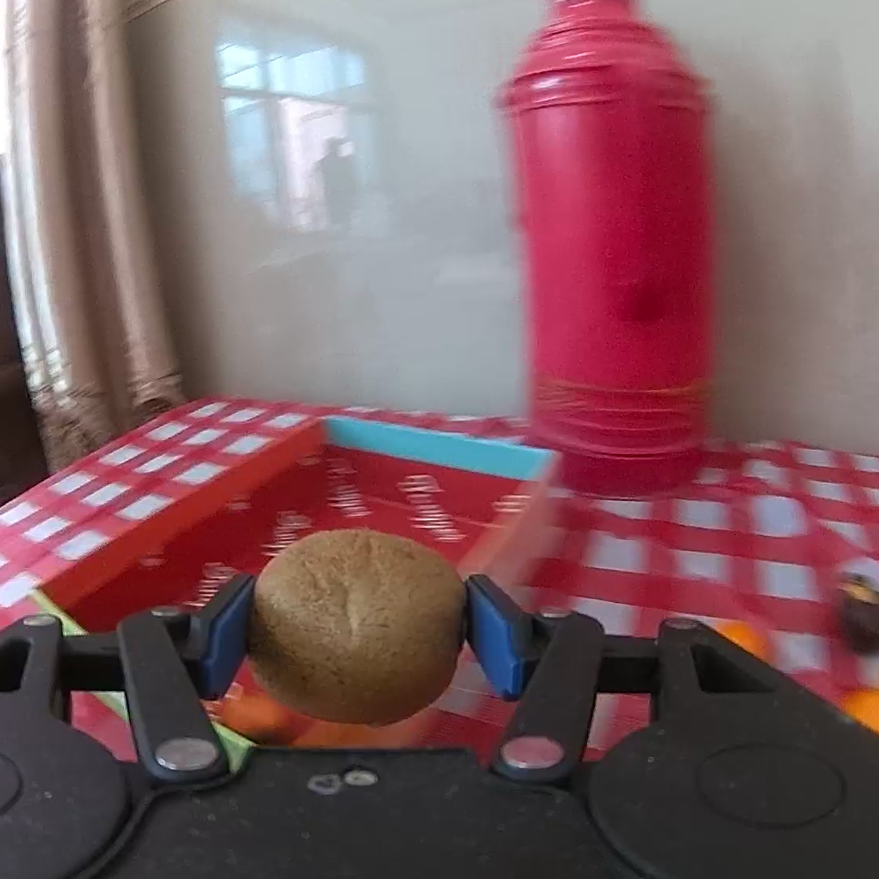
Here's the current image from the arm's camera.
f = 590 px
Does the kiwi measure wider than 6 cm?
no
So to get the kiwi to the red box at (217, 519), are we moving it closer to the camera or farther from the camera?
farther
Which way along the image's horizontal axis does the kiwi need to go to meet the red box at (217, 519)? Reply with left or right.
left
